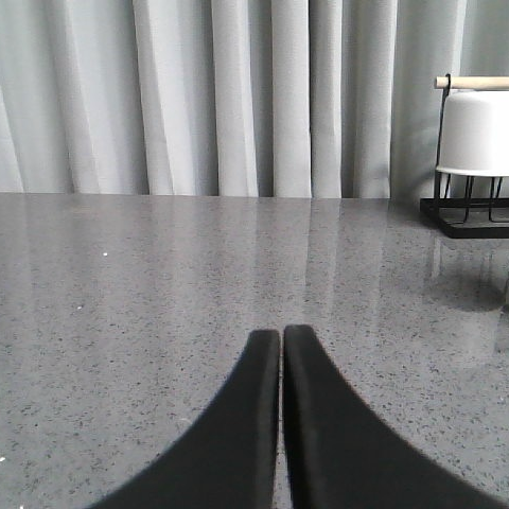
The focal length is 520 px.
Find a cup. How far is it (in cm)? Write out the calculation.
Position in the image: (483, 135)
Opposite edges: (498, 91), (498, 176)
Span in the image = 176 − 91 = 85 px
Actual span ≈ 8.9 cm
Distance = focal length × actual span ÷ span in the image = 520 × 8.9 ÷ 85 = 54.4 cm
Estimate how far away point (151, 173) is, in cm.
78.1
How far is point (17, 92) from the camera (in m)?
0.760
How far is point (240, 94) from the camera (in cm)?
73.2
